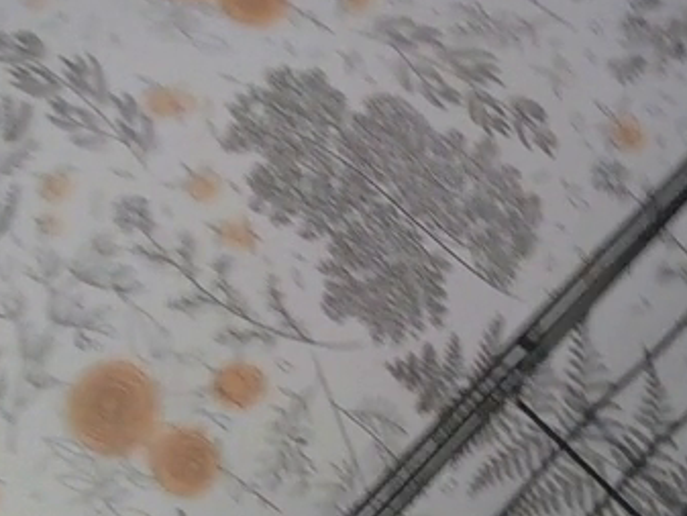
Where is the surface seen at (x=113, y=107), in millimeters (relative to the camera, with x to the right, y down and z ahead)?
(-108, -71, 422)

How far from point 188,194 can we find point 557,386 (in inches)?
7.34

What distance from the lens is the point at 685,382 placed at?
1.195 feet

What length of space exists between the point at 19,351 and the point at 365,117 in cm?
18.7

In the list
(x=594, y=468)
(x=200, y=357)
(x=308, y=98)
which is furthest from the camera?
(x=308, y=98)

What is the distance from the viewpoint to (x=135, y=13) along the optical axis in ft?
1.422

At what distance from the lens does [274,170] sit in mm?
406

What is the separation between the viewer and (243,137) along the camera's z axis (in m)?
0.412

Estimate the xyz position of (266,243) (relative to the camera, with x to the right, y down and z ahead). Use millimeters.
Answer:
(-34, -6, 398)

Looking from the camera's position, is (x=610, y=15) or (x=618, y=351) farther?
(x=610, y=15)

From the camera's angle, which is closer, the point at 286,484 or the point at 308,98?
the point at 286,484

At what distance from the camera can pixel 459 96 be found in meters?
0.406

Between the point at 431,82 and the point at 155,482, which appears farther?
the point at 431,82

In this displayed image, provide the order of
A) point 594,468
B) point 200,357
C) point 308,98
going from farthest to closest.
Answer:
point 308,98 > point 200,357 > point 594,468

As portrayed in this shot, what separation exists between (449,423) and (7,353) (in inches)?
7.76

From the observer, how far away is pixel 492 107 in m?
0.404

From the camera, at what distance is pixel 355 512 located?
365mm

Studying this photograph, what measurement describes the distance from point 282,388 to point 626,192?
176mm

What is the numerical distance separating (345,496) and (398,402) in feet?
0.147

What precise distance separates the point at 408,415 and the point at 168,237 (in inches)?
5.30

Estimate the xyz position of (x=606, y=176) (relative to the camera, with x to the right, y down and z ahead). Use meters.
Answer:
(0.120, -0.037, 0.390)

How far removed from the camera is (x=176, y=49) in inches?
16.79

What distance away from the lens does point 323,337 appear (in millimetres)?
385
